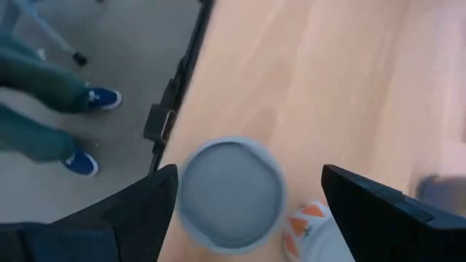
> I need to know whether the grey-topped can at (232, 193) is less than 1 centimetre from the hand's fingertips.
no
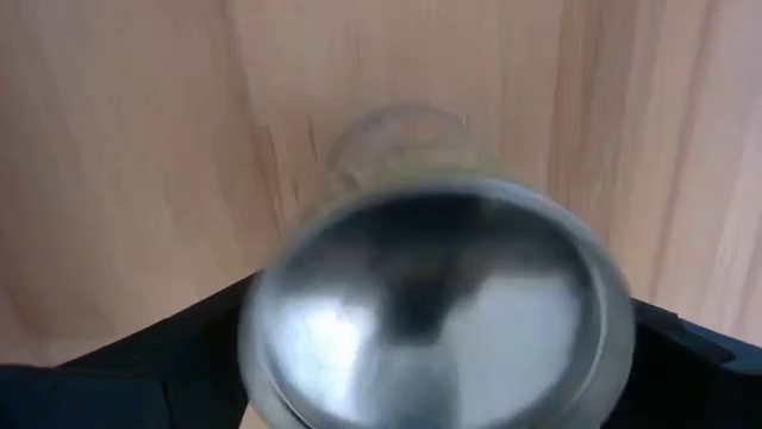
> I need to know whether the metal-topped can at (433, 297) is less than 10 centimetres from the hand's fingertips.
yes
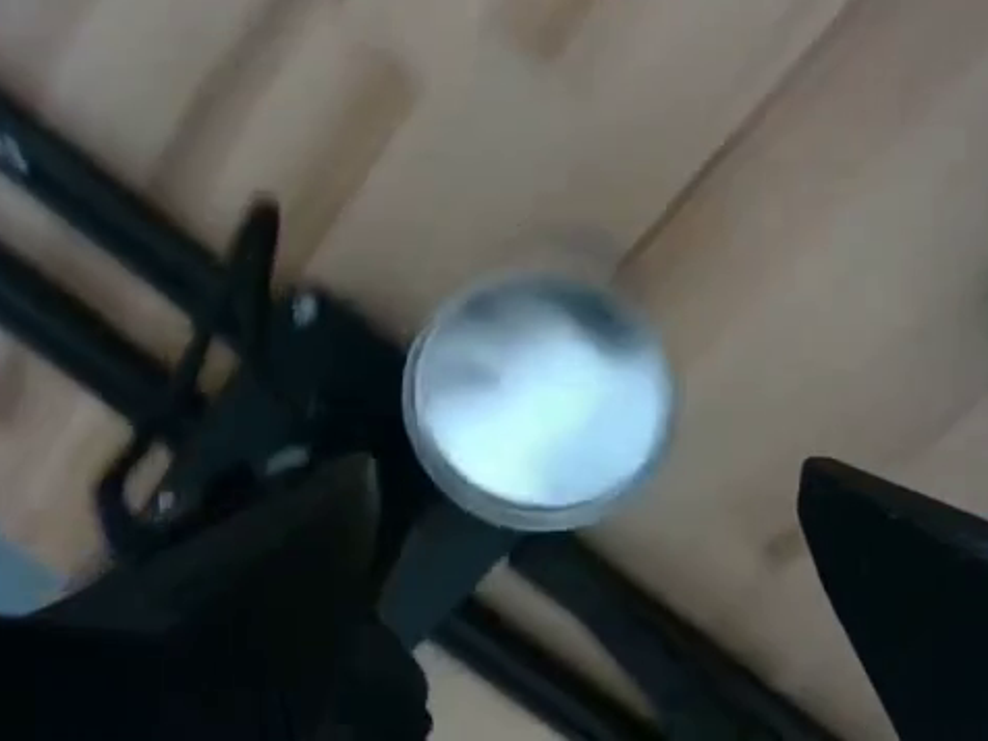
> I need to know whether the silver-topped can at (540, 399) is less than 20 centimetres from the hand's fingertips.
yes
